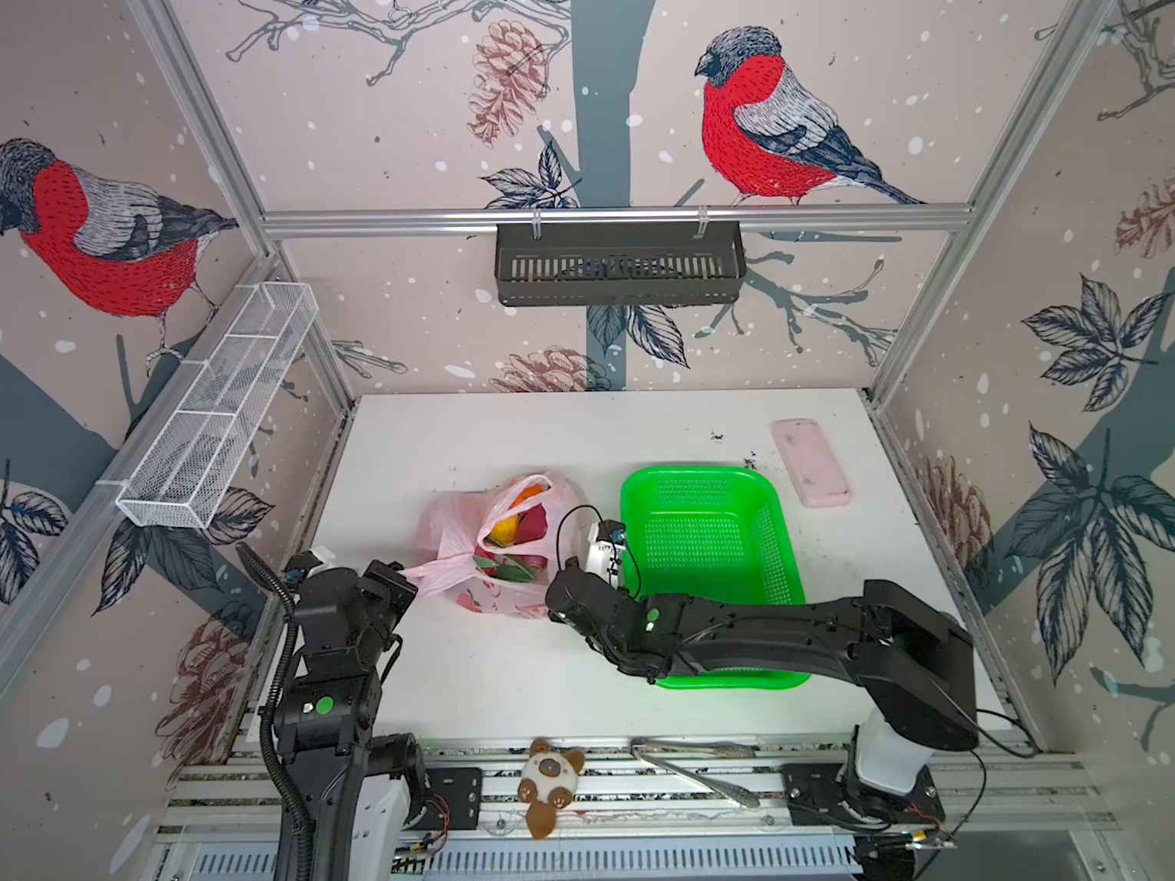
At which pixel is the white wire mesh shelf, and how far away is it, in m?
(205, 424), 0.779 m
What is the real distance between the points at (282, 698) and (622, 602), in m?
0.353
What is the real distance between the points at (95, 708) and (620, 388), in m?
1.015
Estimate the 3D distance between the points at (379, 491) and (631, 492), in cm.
49.4
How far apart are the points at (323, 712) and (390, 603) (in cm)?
16.8
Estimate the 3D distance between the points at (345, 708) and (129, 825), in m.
0.437
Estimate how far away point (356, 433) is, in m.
1.203
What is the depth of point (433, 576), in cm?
75.8
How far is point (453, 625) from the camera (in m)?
0.885
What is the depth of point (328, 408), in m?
1.269
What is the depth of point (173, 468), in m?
0.724
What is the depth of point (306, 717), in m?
0.512
